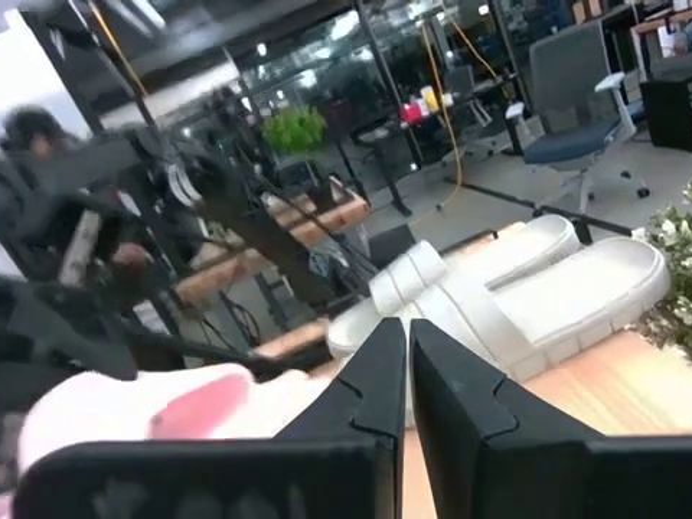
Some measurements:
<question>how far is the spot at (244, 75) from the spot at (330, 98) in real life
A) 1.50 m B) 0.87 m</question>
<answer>B</answer>
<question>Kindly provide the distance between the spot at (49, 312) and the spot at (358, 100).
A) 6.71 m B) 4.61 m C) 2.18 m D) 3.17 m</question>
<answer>B</answer>
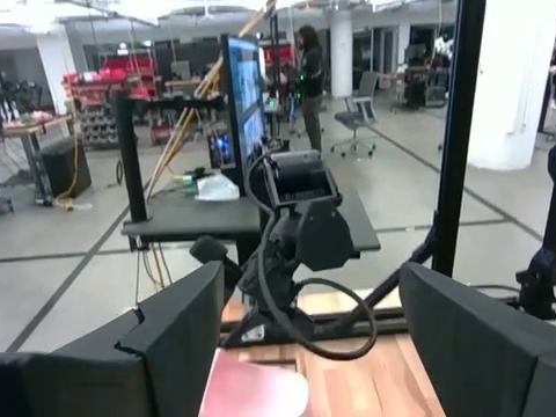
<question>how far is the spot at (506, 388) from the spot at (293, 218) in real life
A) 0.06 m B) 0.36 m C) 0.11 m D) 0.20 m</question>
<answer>B</answer>
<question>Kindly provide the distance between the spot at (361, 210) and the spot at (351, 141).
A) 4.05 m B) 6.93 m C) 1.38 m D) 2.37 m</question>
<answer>A</answer>
